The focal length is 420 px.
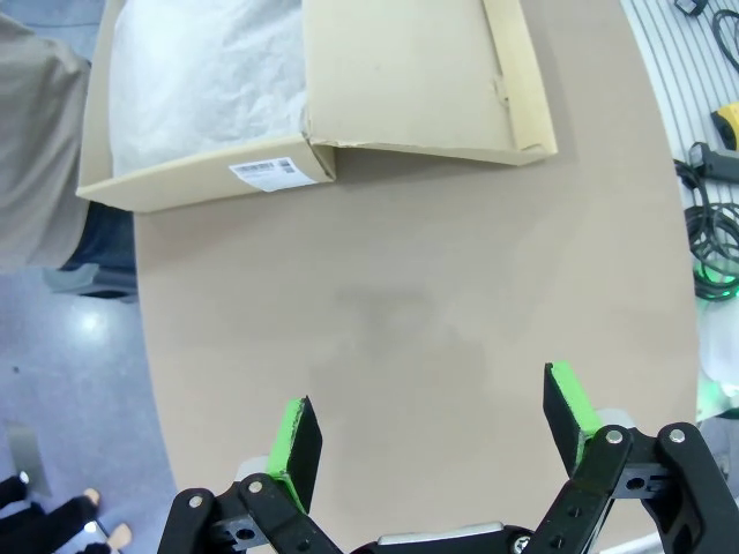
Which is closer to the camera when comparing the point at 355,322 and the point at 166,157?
the point at 166,157

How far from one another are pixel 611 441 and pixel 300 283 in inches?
13.02

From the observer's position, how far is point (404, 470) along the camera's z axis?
387 millimetres

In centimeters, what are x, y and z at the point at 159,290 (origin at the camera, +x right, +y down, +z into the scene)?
(-23.2, -0.8, 40.1)

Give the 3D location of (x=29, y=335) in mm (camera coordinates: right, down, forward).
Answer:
(-1557, 169, 1385)

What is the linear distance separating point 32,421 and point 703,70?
2518 mm

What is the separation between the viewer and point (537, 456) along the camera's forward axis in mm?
379

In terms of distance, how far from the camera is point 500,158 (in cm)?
35.0

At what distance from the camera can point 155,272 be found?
1.315ft

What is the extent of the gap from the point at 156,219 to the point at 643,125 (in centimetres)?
53.6

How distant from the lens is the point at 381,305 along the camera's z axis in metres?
0.39

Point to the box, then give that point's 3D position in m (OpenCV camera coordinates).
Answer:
(405, 82), at (0.022, -0.177, 0.312)

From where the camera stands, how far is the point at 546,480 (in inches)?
14.90

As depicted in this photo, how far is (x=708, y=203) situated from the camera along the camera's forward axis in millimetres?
441

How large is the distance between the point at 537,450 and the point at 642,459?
321 mm

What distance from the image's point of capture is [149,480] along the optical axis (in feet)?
4.45

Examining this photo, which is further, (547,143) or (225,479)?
(225,479)

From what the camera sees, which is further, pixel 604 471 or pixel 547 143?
pixel 547 143
